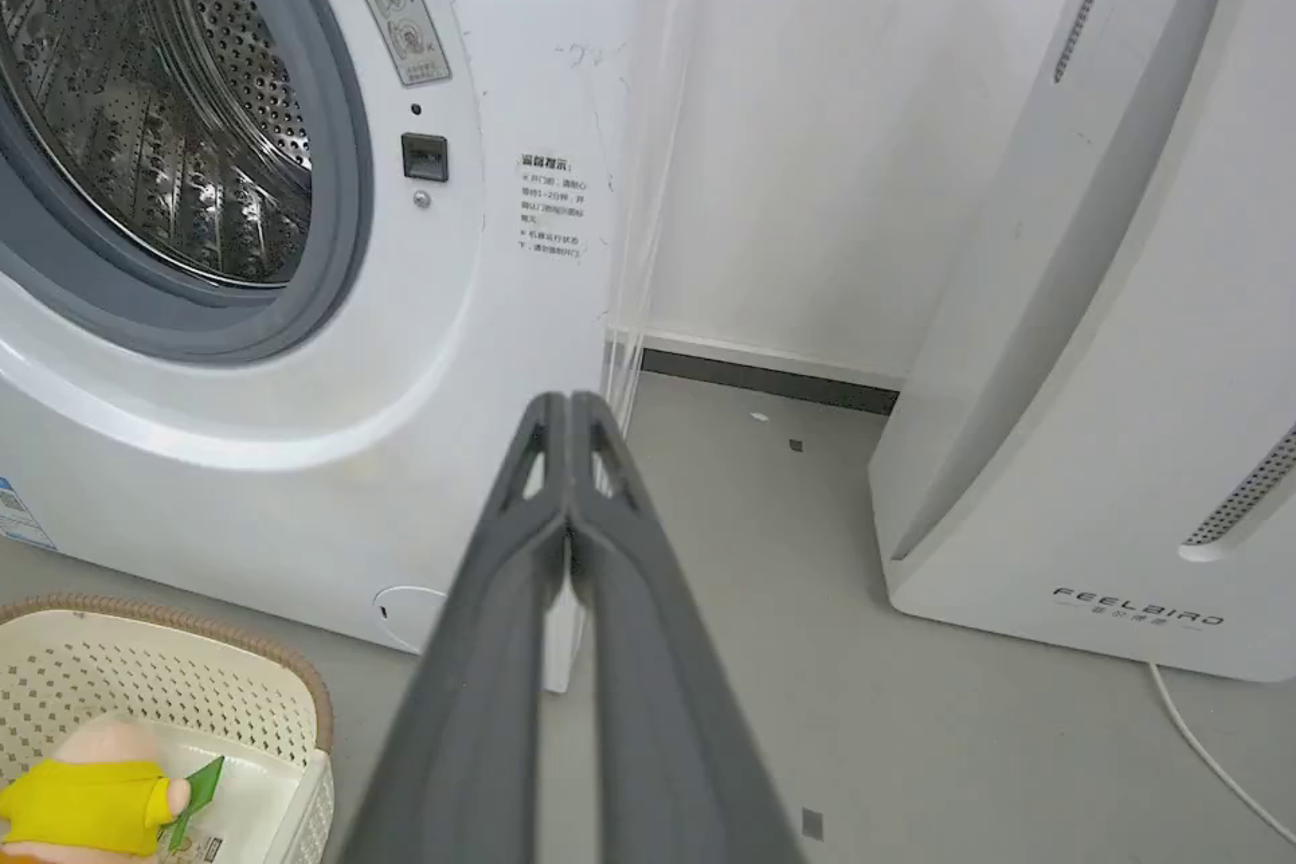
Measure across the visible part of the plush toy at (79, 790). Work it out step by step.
True size ~ 12.9 cm
Edges: (6, 790), (190, 790)
Apparent size = 190 - 6 = 184 px
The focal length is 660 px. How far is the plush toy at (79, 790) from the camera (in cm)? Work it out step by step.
Depth = focal length * true size / apparent size = 660 * 12.9 / 184 = 46.3 cm
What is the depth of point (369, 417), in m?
0.44
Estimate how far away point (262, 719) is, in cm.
51.7
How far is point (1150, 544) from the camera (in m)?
0.52
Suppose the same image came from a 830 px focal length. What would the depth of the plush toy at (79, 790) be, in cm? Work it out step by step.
Depth = focal length * true size / apparent size = 830 * 12.9 / 184 = 58.2 cm
